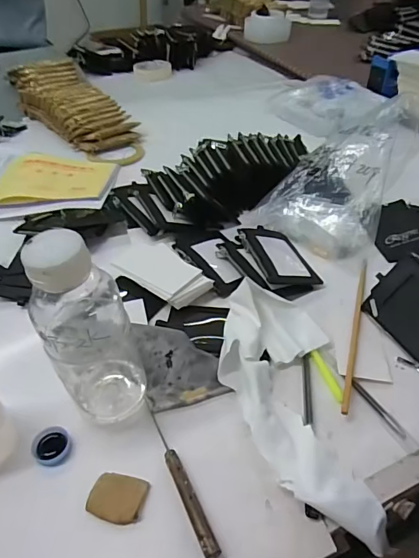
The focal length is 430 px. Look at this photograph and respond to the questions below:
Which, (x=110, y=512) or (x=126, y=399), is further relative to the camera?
(x=126, y=399)

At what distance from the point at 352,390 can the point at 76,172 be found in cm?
53.3

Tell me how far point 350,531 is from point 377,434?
8.6 cm

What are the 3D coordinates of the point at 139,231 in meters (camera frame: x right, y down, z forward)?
(-0.096, -0.066, 0.597)

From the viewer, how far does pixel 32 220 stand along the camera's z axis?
599mm

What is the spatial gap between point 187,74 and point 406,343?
1043mm

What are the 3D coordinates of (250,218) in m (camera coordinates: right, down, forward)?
(0.059, -0.086, 0.613)

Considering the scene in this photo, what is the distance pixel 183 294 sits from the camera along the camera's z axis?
1.556 ft

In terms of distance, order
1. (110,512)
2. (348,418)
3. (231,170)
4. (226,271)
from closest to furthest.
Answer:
(110,512) → (348,418) → (226,271) → (231,170)

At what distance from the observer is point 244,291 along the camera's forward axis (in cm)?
45.3

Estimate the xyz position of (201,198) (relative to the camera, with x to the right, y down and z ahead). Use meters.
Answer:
(-0.010, -0.107, 0.573)

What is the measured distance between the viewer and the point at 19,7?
1.472 metres

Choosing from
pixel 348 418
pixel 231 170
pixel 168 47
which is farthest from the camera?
pixel 168 47

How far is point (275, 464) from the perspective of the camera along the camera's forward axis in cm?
35.1

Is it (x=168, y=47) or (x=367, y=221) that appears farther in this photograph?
(x=168, y=47)

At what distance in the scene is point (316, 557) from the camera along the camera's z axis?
309mm

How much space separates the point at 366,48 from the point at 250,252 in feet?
2.980

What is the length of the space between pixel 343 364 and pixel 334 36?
1.269m

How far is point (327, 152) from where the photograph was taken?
570 mm

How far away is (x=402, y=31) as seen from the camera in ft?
3.713

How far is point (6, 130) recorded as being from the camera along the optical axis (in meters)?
0.850

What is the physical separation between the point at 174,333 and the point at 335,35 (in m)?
1.298

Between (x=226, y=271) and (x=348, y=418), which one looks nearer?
(x=348, y=418)
